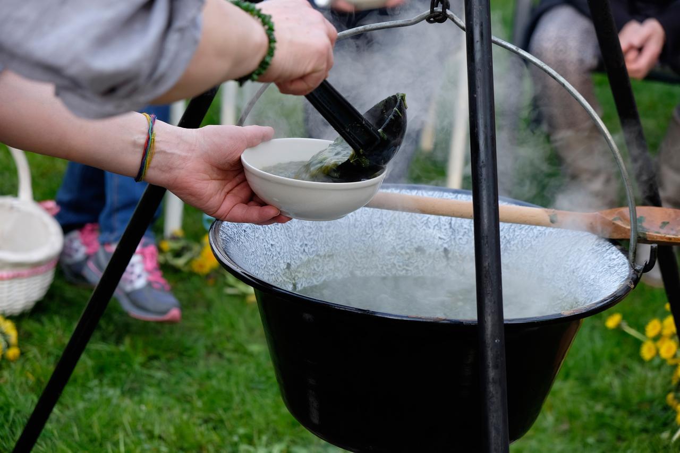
[request] Can you estimate how long the colorful string bracelet @ x=147, y=149 is? (in cm)
[reply] Judging from the image, the colorful string bracelet @ x=147, y=149 is about 7.2 cm long.
[request] Can you estimate how long the steel cauldron rim @ x=371, y=313 is? (in cm)
[reply] Judging from the image, the steel cauldron rim @ x=371, y=313 is about 38.5 cm long.
[request] how far away is the steel cauldron rim @ x=371, y=313 from the camera in this shot
(in cm)
[reply] The range from the camera to the steel cauldron rim @ x=371, y=313 is 92.0 cm.
